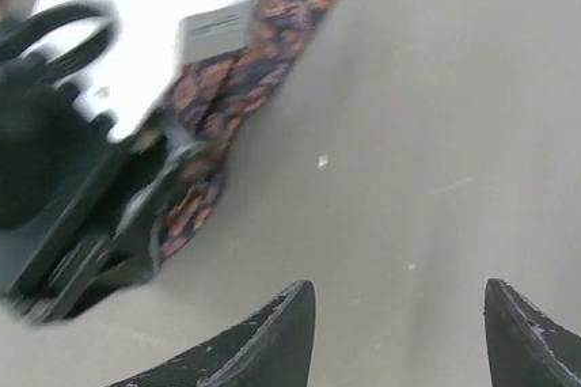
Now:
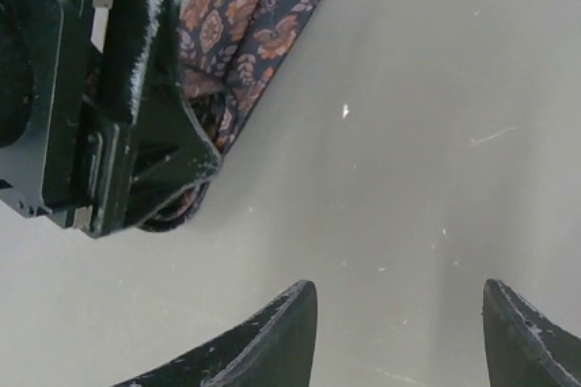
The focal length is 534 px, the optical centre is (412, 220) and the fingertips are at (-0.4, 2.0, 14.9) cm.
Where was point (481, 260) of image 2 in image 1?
[444, 291]
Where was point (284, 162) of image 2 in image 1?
[261, 206]
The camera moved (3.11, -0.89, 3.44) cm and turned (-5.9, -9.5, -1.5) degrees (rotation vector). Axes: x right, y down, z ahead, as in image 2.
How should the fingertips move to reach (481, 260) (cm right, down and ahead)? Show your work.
Same point in image 1: (444, 291)
Lens distortion: small
Without the rotation = (444, 291) rotated by (5.9, 9.5, 1.5) degrees = (533, 239)
Disparity in x = 533 - 481 = 52 px
Pixels from centre = 533 - 412 = 121 px
Depth = (focal length × move right - pixels from centre × move ahead) / disparity = (534 × 3.11 - 121 × 3.44) / 52 = (1660.74 - 416.24) / 52 = 1244.5 / 52 = 23.9 cm
Right of the camera = (x - centre x) × depth / focal length = (481 - 412) × 23.9 / 534 = 3.1 cm
Down from the camera = (y - centre y) × depth / focal length = (260 - 220) × 23.9 / 534 = 1.8 cm
Offset = (right, down, depth) - fingertips = (3.1, 1.8, 23.9) - (-0.4, 2.0, 14.9) = (3.5, -0.2, 9.0) cm
Between the fingers? no
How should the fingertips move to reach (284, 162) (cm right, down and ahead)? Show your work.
Same point in image 1: (261, 206)
Lens distortion: small
Without the rotation = (261, 206) rotated by (5.9, 9.5, 1.5) degrees = (353, 149)
Disparity in x = 353 - 284 = 69 px
Pixels from centre = 353 - 412 = -59 px
Depth = (focal length × move right - pixels from centre × move ahead) / disparity = (534 × 3.11 - (-59) × 3.44) / 69 = (1660.74 - (-202.96)) / 69 = 1863.7 / 69 = 27.0 cm
Right of the camera = (x - centre x) × depth / focal length = (284 - 412) × 27.0 / 534 = -6.5 cm
Down from the camera = (y - centre y) × depth / focal length = (162 - 220) × 27.0 / 534 = -2.9 cm
Offset = (right, down, depth) - fingertips = (-6.5, -2.9, 27.0) - (-0.4, 2.0, 14.9) = (-6.1, -4.9, 12.1) cm
Between the fingers? no
